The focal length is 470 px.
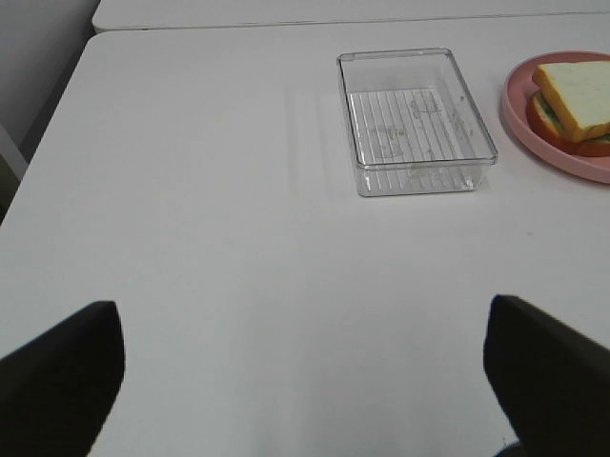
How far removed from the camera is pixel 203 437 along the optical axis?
1.077 ft

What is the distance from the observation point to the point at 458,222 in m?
0.451

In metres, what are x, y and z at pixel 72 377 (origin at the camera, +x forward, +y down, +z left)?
(0.096, 0.035, 0.047)

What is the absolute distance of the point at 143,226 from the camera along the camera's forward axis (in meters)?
0.451

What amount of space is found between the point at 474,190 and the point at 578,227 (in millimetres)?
97

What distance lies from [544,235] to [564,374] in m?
0.391

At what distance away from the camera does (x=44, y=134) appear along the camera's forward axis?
538 mm

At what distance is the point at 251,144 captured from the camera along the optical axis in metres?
0.525

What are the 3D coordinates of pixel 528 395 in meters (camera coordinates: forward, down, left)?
(0.103, 0.041, -0.049)

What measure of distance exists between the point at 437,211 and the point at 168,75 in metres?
0.383

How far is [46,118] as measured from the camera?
638 millimetres

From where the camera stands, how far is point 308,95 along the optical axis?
582 mm

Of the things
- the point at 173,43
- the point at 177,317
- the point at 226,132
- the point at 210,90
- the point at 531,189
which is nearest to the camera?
the point at 177,317

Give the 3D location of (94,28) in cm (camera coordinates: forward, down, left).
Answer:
(69.3, -26.2, 30.4)

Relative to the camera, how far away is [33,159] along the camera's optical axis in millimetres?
512

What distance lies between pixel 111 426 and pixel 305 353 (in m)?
0.146

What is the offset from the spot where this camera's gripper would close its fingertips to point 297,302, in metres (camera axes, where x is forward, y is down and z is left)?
(0.275, 0.048, 0.005)

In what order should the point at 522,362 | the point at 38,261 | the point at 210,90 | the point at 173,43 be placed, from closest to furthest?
the point at 522,362
the point at 38,261
the point at 210,90
the point at 173,43

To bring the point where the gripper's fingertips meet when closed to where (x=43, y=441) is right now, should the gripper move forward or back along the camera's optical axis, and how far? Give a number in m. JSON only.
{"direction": "back", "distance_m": 0.035}

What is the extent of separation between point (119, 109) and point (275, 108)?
187 mm

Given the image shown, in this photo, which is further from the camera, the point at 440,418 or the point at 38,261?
the point at 38,261

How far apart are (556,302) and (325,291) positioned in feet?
0.627

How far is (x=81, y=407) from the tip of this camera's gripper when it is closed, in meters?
0.052

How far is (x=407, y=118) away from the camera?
553 mm

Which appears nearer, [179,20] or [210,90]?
[210,90]

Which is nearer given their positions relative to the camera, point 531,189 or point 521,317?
point 521,317

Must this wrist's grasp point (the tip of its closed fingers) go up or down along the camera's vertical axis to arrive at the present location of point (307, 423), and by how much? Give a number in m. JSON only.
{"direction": "down", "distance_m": 0.120}
